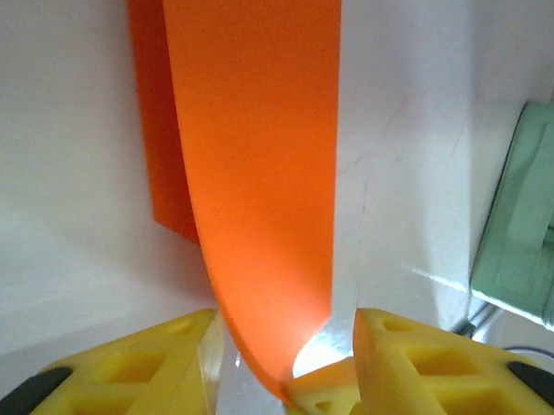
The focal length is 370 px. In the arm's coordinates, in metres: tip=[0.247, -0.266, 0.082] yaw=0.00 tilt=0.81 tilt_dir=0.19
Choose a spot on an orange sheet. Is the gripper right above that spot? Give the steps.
Orange sheet: pixel (254, 32)
Where the gripper would land: (160, 246)
Error right in the picture ~ 0.038 m
Error up in the picture ~ 0.076 m
Picture right, in the arm's axes = (cos(yaw), sin(yaw)) = (cos(0.00), sin(0.00)) = (1.000, 0.000)
Picture up, in the arm's axes = (-sin(yaw), cos(yaw)) = (0.000, 1.000)
Move = error right * picture right + error up * picture up = 0.038 * (1.000, 0.000) + 0.076 * (0.000, 1.000) = (0.038, 0.076) m
Target = tip + move = (0.247, -0.266) + (0.038, 0.076) = (0.285, -0.190) m
Distance to move = sqrt(0.038**2 + 0.076**2) = 0.085 m
Lined up (within 0.02 m)? 0.085 >= 0.02, so no
